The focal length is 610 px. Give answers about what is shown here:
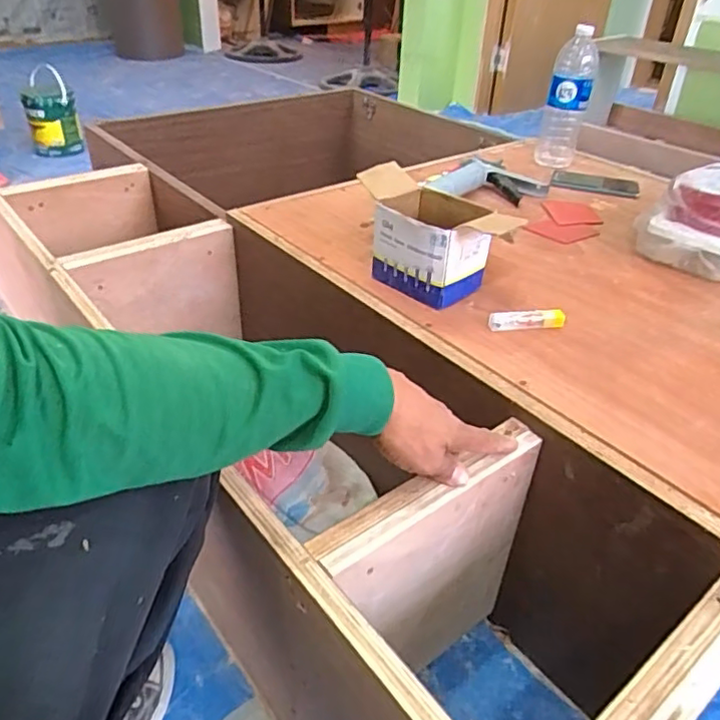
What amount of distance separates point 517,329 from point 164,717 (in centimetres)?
59.2

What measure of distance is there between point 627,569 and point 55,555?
496mm

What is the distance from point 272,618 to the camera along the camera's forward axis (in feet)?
1.857

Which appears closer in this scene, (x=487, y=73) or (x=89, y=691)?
(x=89, y=691)

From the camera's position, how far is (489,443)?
553 mm

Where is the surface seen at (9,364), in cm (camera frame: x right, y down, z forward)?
(-19.7, 0.3, 34.4)

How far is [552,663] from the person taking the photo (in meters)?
0.724

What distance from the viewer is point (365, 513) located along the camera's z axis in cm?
51.6

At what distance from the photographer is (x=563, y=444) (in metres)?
0.587

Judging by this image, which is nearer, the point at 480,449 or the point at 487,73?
the point at 480,449

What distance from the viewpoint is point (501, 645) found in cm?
75.8

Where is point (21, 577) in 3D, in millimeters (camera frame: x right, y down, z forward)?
(-209, 134, 377)

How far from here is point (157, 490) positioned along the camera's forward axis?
43.3 centimetres

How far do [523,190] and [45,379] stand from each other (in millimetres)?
899

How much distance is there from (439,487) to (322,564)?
0.419 feet

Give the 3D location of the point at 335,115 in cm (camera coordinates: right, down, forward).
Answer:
(-6.9, -68.2, 170.6)

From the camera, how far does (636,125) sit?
197.3 centimetres

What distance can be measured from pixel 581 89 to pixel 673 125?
3.354ft

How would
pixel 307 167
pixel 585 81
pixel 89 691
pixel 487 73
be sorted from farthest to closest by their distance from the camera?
pixel 487 73 → pixel 307 167 → pixel 585 81 → pixel 89 691

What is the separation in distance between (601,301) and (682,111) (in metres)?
1.521

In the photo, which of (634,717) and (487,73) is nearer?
(634,717)

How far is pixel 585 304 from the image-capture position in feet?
2.500

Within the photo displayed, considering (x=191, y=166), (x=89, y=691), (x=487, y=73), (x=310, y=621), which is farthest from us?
(x=487, y=73)
